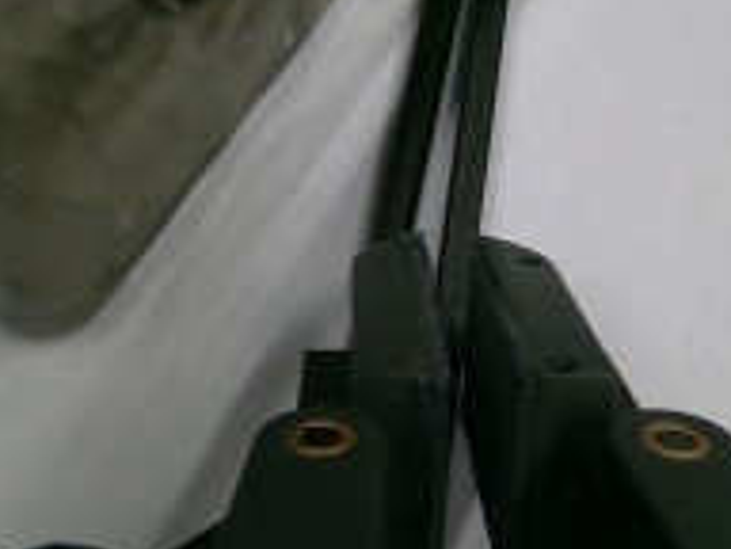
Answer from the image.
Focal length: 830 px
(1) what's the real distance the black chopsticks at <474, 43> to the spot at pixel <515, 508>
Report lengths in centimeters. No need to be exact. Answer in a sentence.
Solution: The distance separating the black chopsticks at <474, 43> and the spot at pixel <515, 508> is roughly 8 cm.
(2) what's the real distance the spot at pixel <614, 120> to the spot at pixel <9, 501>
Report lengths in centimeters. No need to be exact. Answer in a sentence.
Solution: The distance separating the spot at pixel <614, 120> and the spot at pixel <9, 501> is roughly 11 cm.
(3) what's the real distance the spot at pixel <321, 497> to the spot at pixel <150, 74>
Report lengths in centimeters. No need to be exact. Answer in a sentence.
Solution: The distance separating the spot at pixel <321, 497> and the spot at pixel <150, 74> is roughly 6 cm.
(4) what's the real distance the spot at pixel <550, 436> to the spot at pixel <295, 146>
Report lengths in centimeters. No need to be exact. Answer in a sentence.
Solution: The distance separating the spot at pixel <550, 436> and the spot at pixel <295, 146> is roughly 7 cm.
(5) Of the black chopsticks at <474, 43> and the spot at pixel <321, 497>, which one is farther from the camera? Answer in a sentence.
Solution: Of the pair the spot at pixel <321, 497> and the black chopsticks at <474, 43>, the one farther out is the black chopsticks at <474, 43>.
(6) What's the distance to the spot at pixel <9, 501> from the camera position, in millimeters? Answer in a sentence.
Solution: Measured from the camera, the spot at pixel <9, 501> is 108 mm away.
